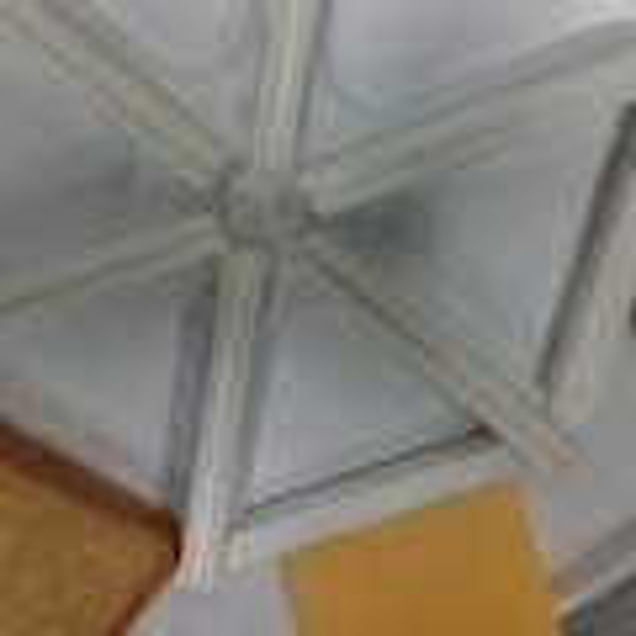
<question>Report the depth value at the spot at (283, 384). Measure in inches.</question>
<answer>Depth: 7.5 in.</answer>
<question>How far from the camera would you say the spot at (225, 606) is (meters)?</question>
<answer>0.216 m or so.</answer>
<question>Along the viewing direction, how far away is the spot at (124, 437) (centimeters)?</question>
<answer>19.3 cm from the camera.</answer>
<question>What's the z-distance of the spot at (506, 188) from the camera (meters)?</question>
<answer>The spot at (506, 188) sits about 0.177 m away.</answer>
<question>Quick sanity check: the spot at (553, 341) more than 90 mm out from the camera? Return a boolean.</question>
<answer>true</answer>
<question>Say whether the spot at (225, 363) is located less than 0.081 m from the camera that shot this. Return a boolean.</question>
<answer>false</answer>
